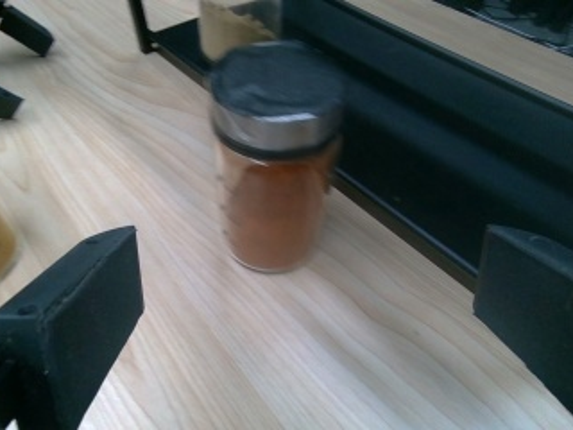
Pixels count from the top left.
(1) Is it the case that pixel (171, 396) lies farther from the camera than pixel (135, 94)? Reply YES or NO.
Solution: NO.
(2) Quick check: how far is the dark lid at (276, 156) from pixel (452, 319)? (Unit: centimeters)
Solution: 11.2
(3) Along the viewing direction, how far away is the dark lid at (276, 156)? (Unit: centimeters)
Solution: 14.1
